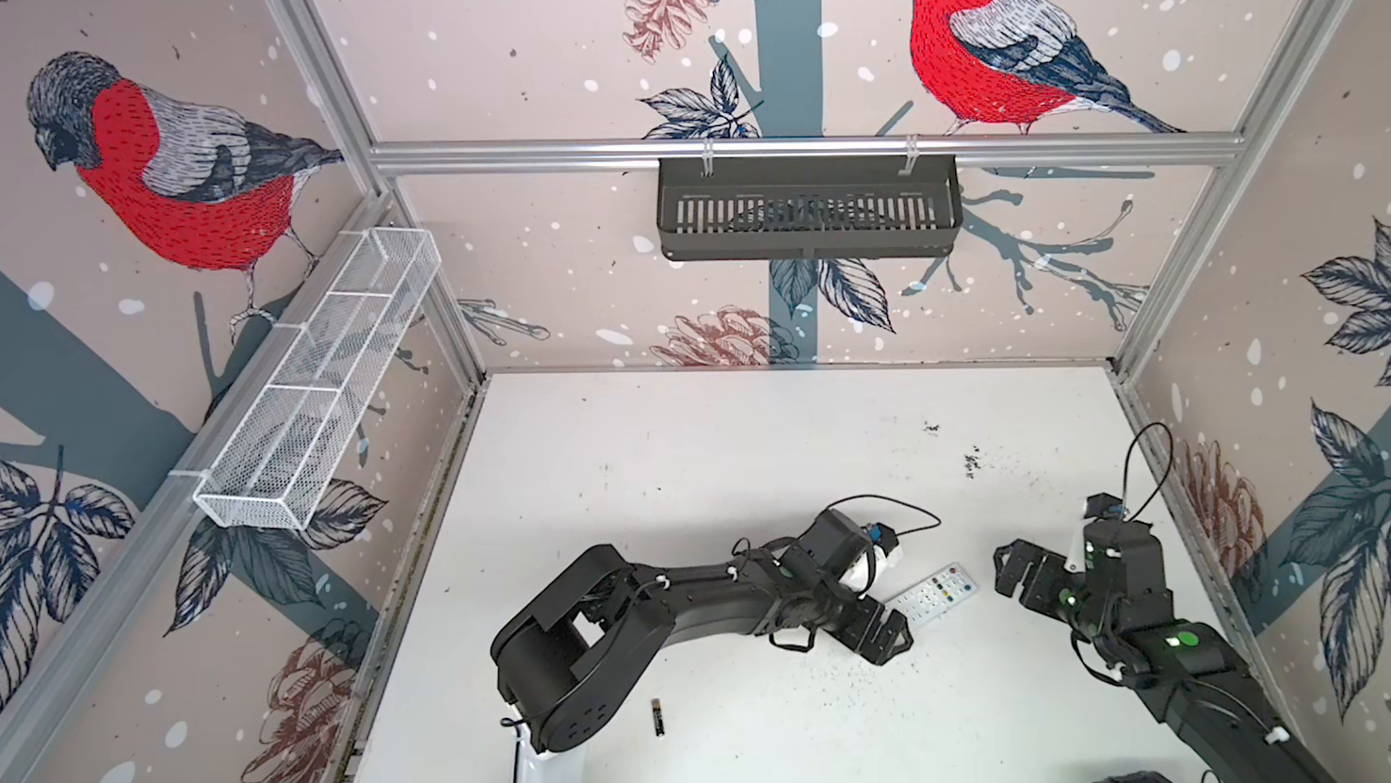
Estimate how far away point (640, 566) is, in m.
0.56
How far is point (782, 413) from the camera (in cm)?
119.4
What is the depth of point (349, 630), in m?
0.94
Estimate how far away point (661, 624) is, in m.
0.50
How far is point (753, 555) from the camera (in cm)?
70.0
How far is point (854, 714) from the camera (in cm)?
85.7
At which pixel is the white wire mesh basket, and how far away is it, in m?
(272, 465), 0.722 m
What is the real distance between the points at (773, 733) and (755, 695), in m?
0.05
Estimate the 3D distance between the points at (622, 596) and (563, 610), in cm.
4.7
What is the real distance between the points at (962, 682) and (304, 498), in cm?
79.0
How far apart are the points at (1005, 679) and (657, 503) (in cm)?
56.1
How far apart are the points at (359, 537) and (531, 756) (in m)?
0.59
